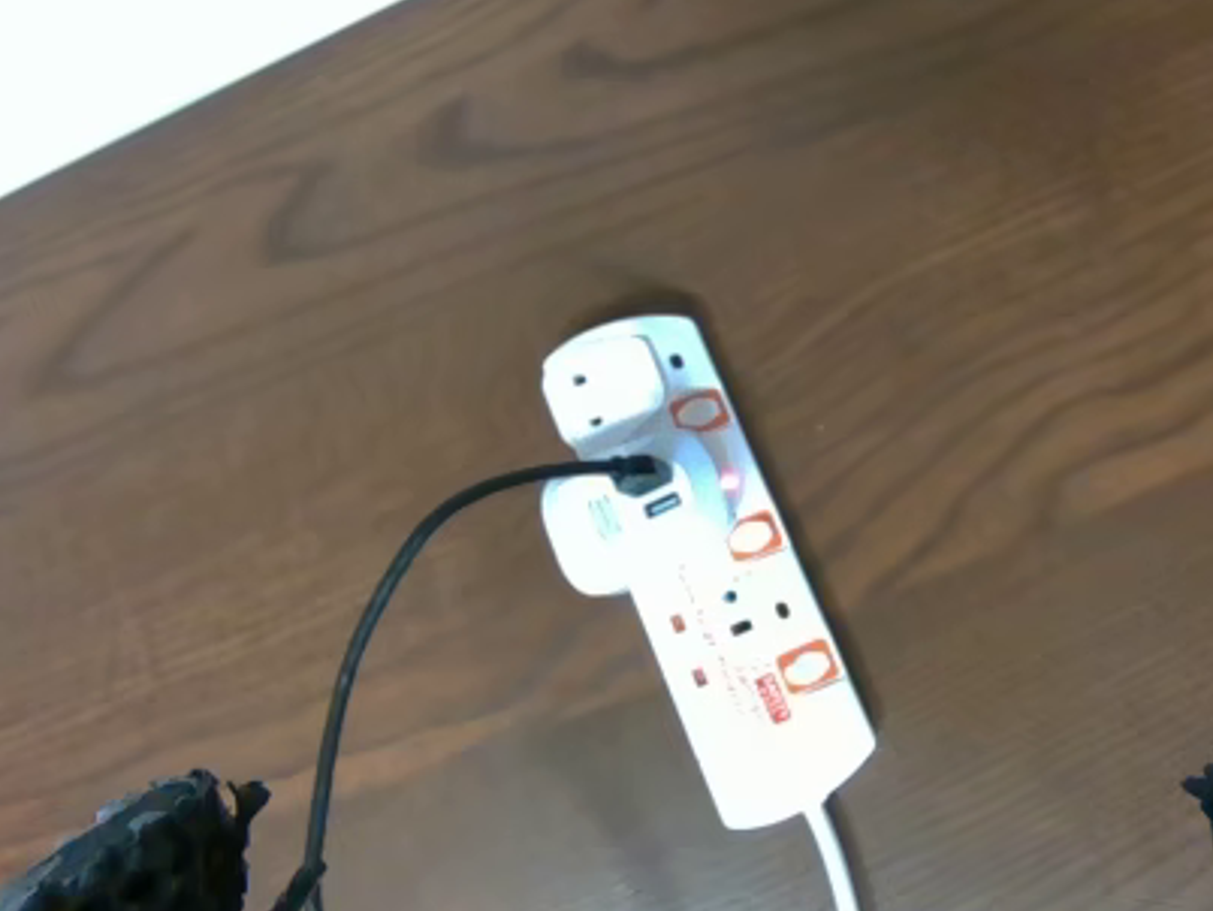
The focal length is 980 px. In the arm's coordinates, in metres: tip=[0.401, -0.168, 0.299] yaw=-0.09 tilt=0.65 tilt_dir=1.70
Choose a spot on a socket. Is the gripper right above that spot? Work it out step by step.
Socket: pixel (704, 583)
Spot straight below the gripper: (817, 712)
Error right in the picture ≈ -0.044 m
Error up in the picture ≈ 0.049 m
Picture right, in the arm's axes = (cos(yaw), sin(yaw)) = (cos(-0.09), sin(-0.09)) = (0.996, -0.090)
Picture up, in the arm's axes = (-sin(yaw), cos(yaw)) = (0.090, 0.996)
Move = error right · picture right + error up · picture up = -0.044 · (0.996, -0.090) + 0.049 · (0.090, 0.996) = (-0.039, 0.053) m
Goal = tip + move = (0.401, -0.168) + (-0.039, 0.053) = (0.362, -0.115) m
Distance to move = √((-0.039)² + 0.053²) = 0.066 m
Lined up (within 0.02 m)? 0.066 ≥ 0.02, so no
